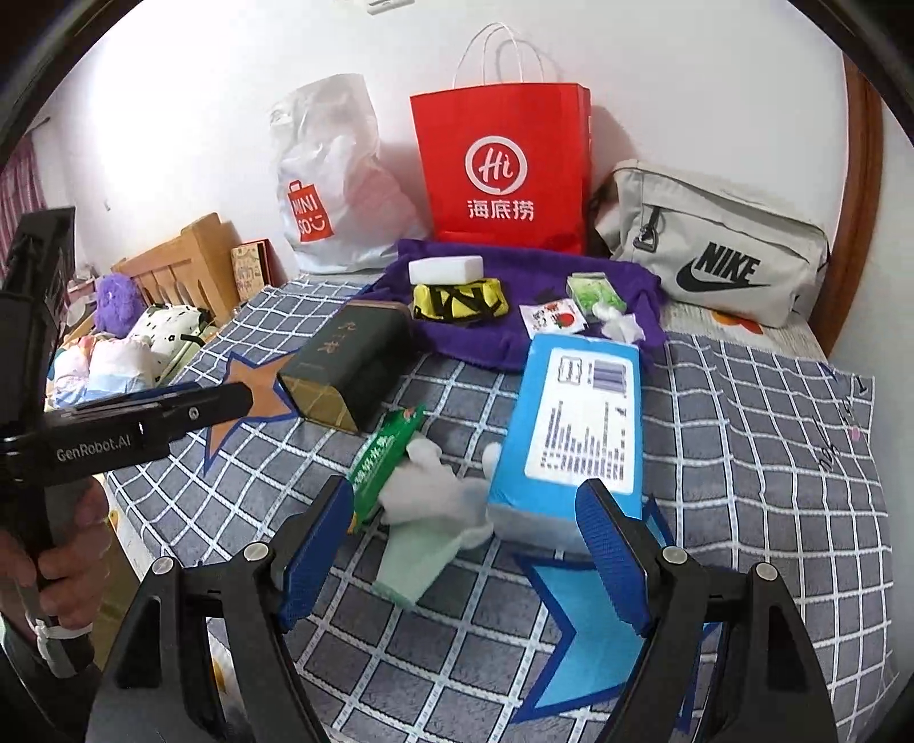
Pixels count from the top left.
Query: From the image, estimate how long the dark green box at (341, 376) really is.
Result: 5.7 in.
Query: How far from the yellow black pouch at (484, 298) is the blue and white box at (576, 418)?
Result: 8.6 in.
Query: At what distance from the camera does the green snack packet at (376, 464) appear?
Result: 9.4 in.
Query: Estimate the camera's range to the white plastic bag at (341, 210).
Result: 16.9 in.
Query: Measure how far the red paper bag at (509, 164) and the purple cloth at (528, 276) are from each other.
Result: 6.2 in.
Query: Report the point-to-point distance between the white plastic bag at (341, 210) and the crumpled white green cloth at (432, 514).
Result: 16.8 in.
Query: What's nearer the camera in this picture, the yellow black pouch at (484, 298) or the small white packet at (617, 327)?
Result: The small white packet.
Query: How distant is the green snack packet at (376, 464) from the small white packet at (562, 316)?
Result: 9.6 in.
